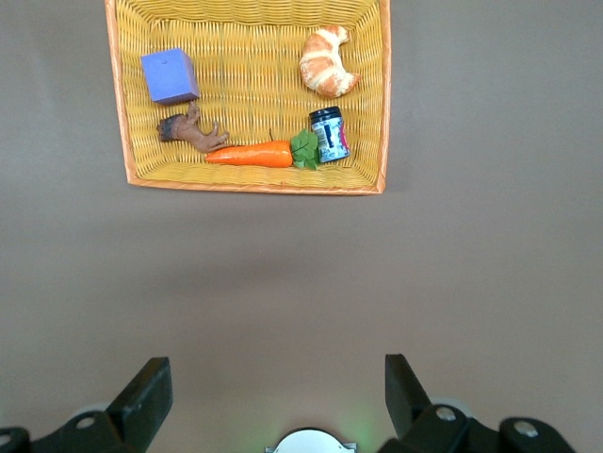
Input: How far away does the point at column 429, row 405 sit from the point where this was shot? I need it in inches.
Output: 4.5
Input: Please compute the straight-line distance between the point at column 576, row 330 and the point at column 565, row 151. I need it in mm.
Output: 324
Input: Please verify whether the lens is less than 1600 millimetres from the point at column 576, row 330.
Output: Yep
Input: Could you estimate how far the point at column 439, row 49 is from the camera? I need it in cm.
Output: 56.6
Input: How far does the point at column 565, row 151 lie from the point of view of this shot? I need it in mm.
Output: 592
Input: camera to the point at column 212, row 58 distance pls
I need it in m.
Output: 0.573
